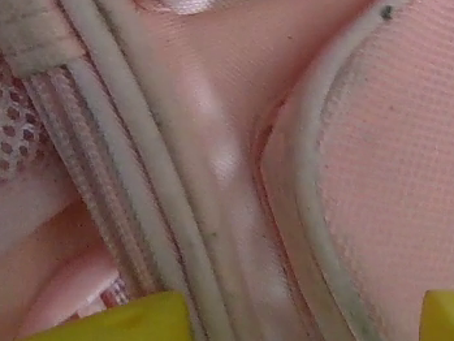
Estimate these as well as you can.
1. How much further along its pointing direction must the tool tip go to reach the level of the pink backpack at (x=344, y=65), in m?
0.029 m.
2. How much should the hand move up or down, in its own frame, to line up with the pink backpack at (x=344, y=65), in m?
Up: 0.037 m.
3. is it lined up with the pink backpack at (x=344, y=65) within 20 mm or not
No.
